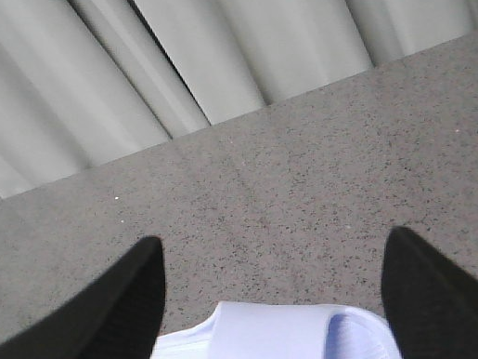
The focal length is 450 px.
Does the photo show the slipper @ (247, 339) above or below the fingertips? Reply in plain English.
In the photo, the slipper @ (247, 339) is below the fingertips.

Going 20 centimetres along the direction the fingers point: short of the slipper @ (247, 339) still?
No.

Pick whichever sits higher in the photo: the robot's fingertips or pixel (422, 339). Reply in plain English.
The robot's fingertips are higher in the photo.

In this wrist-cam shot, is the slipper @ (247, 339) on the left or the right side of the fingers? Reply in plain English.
The slipper @ (247, 339) is positioned to the gripper's left.

